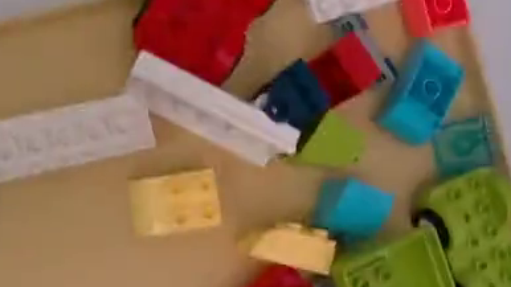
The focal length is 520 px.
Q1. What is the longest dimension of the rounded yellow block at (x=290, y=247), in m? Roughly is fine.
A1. It measures roughly 0.05 m.

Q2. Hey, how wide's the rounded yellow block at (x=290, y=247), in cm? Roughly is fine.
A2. It measures about 2 cm.

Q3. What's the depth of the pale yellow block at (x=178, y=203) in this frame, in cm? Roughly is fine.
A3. Somewhere near 29 cm.

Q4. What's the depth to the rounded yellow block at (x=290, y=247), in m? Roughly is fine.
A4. Close to 0.29 m.

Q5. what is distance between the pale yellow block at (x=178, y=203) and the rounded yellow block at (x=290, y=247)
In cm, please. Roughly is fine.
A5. Somewhere around 7 cm.

